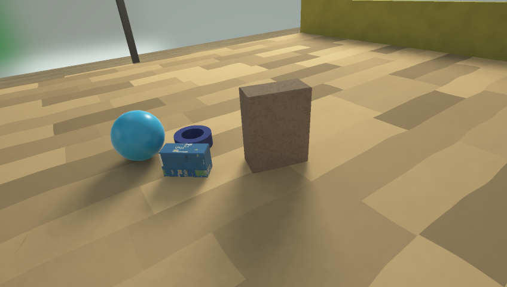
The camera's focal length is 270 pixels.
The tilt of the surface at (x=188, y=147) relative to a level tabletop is 0 degrees.
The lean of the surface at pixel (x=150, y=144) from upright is 2 degrees.
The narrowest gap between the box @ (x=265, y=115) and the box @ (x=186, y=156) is 4 centimetres.
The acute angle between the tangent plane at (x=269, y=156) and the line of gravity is 0 degrees.
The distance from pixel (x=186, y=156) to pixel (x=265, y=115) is 10 centimetres.
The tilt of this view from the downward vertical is 60 degrees.
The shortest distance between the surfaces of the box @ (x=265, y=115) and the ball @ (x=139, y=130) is 11 centimetres.
